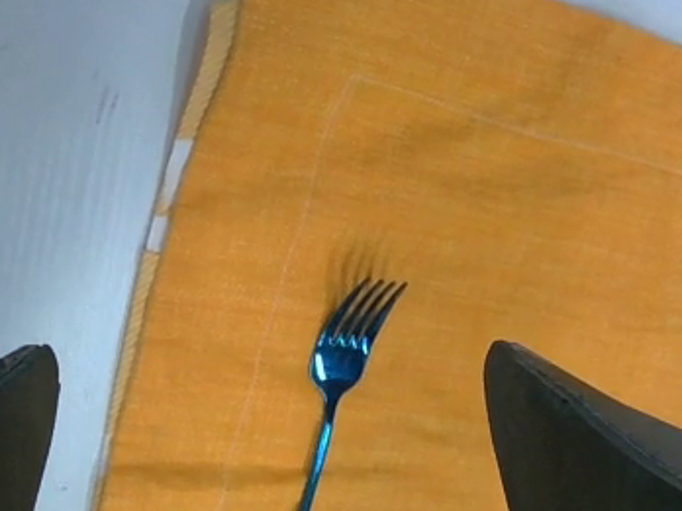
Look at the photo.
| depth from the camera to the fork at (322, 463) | 31.4 centimeters |
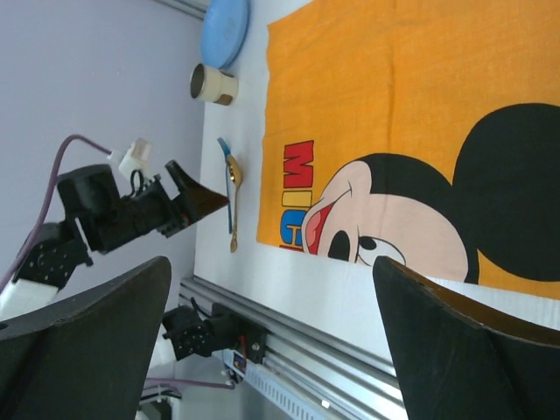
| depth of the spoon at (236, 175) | 70.9 centimeters |
